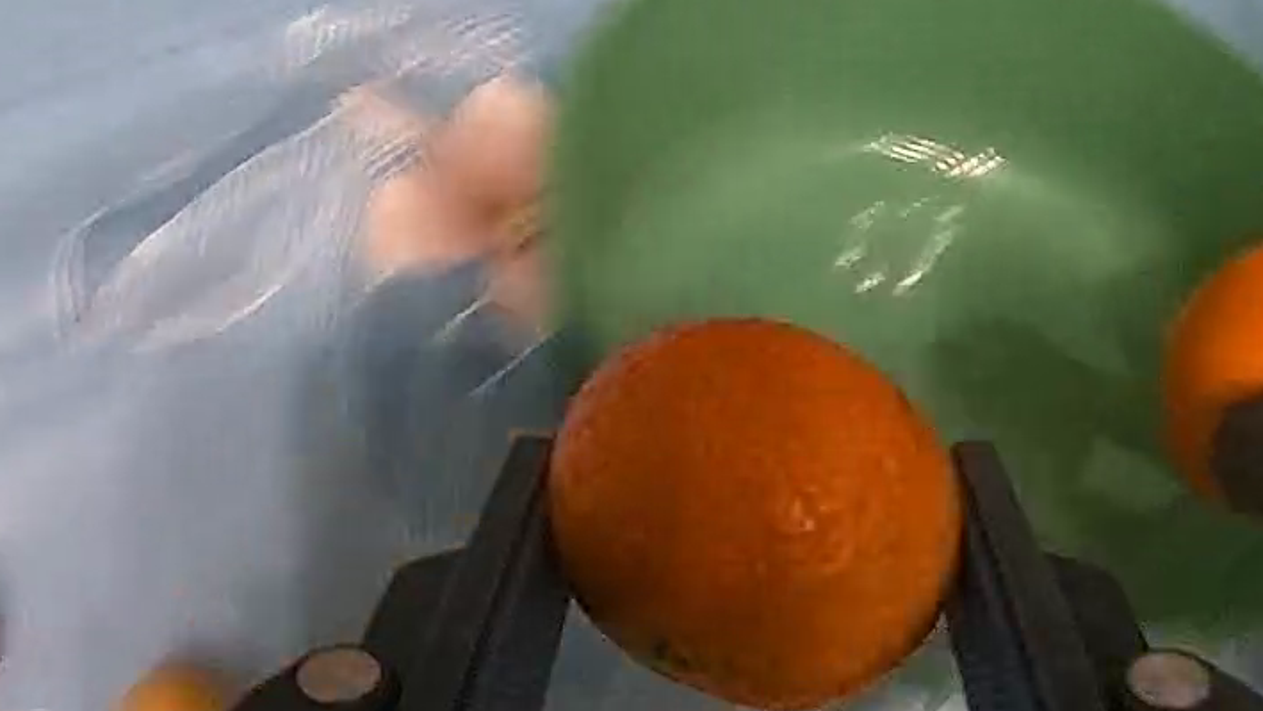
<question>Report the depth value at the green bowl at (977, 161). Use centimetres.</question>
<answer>32.6</answer>
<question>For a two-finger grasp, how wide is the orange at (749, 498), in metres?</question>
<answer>0.040</answer>
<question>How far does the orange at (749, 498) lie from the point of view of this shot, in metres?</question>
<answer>0.092</answer>
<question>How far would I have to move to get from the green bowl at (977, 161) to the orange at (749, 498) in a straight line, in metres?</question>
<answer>0.245</answer>
